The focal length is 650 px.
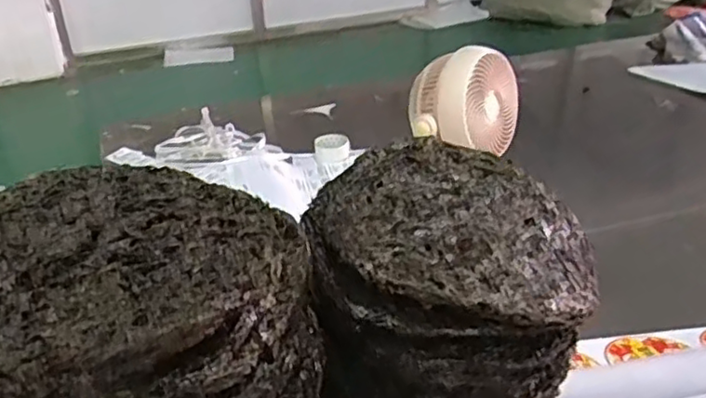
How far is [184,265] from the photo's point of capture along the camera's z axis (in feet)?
1.18

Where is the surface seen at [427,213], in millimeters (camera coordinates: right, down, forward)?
(53, 10, 468)

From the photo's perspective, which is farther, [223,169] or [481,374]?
[223,169]

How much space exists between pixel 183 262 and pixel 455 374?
0.618 ft

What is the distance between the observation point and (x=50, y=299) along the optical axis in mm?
336

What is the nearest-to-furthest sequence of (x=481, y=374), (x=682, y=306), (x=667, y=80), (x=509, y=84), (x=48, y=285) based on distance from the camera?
(x=48, y=285)
(x=481, y=374)
(x=509, y=84)
(x=682, y=306)
(x=667, y=80)

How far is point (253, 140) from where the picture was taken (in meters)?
1.61

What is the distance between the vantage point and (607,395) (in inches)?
35.26

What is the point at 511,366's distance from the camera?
417 mm

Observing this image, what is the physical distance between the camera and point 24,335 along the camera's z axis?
0.31 meters

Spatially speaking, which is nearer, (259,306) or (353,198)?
(259,306)

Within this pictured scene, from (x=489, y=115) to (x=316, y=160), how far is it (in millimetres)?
457

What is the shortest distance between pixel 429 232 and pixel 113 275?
20.9 centimetres

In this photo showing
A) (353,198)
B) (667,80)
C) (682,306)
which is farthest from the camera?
(667,80)

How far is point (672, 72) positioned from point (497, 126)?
3.523 feet

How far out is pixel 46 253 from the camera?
0.38 metres

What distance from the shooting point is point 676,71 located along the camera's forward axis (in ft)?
6.70

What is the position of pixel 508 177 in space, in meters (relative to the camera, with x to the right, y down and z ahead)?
(0.121, -0.017, 0.518)

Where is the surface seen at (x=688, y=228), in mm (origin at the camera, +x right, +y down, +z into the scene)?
(651, 58, 1315)

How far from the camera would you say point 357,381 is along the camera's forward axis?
433 mm

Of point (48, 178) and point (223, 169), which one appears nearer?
point (48, 178)

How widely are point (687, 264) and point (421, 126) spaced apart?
24.66 inches

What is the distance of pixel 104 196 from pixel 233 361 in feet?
0.52
